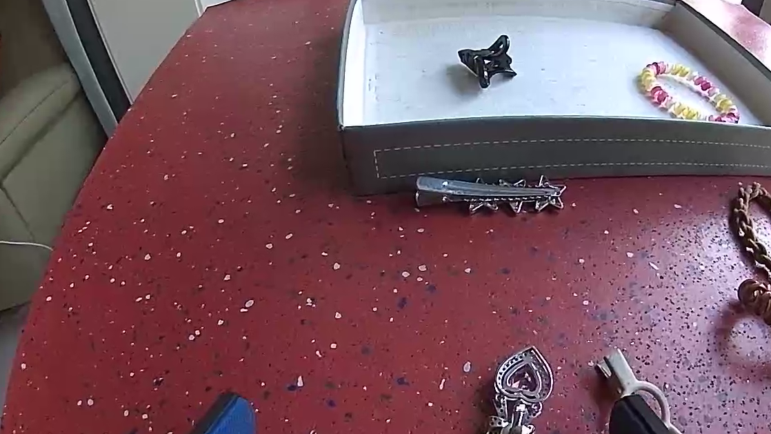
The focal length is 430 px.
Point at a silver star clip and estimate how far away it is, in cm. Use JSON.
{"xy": [487, 196], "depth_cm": 17.1}
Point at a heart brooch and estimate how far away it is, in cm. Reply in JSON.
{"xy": [518, 399], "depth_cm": 12.2}
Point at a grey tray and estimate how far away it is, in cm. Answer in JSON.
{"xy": [563, 146], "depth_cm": 16.8}
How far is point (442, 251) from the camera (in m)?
0.163
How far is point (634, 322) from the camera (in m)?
0.142
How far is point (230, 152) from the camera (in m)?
0.209
